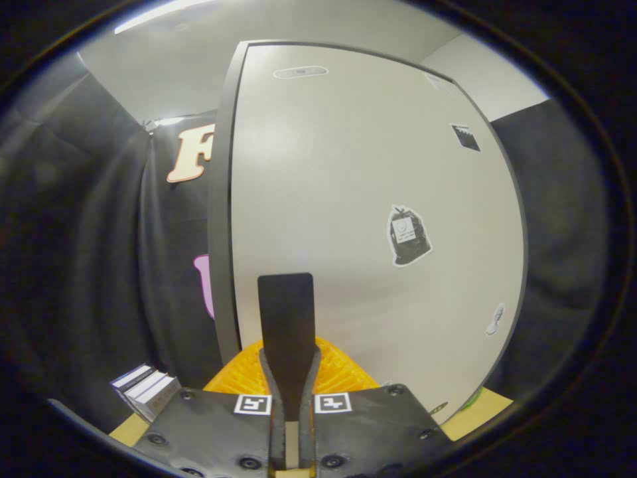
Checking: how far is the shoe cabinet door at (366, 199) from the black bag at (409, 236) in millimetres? About 46 mm
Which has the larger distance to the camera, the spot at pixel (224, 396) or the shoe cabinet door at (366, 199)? The shoe cabinet door at (366, 199)
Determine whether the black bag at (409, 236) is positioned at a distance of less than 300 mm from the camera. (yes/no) Yes
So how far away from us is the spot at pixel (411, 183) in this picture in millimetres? About 166 mm
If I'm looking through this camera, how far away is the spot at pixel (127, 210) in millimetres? About 597 mm
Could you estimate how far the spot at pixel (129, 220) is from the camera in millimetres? About 601 mm
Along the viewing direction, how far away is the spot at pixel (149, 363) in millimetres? About 498 mm
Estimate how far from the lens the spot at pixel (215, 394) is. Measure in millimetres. About 55 mm
